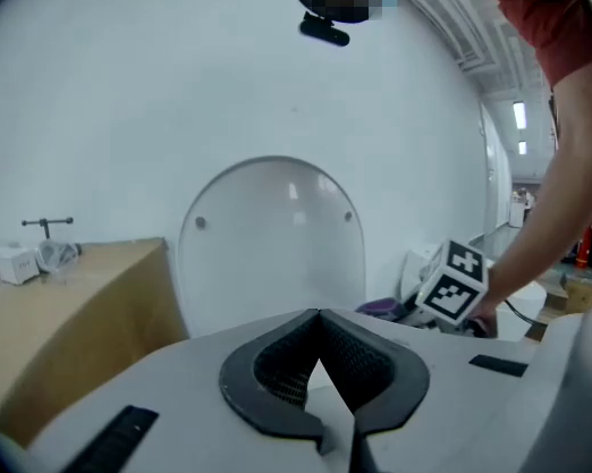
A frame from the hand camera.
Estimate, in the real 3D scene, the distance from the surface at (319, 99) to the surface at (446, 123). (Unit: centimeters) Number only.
131.1
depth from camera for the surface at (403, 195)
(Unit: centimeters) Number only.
78.0
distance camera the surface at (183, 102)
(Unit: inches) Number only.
14.0
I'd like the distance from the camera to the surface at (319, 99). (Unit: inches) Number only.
20.3
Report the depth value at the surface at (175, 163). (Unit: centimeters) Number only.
39.1
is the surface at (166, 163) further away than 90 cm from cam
no
